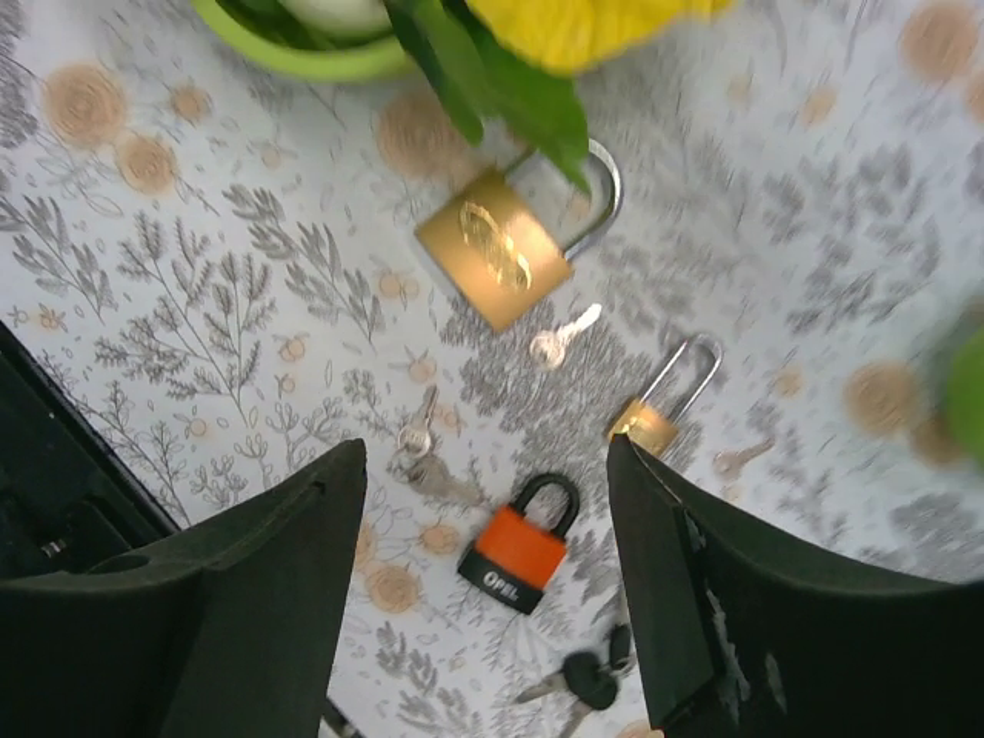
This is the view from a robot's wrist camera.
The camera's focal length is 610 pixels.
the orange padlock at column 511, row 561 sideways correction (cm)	right: 1.1
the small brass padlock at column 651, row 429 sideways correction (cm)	right: 8.3
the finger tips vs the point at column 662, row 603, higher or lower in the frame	higher
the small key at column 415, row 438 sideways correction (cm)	left: 4.0
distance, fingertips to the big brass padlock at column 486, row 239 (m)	0.170
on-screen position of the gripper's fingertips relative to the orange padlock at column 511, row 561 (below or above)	above
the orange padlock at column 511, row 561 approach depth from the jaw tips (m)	0.045
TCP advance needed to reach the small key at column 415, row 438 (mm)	101
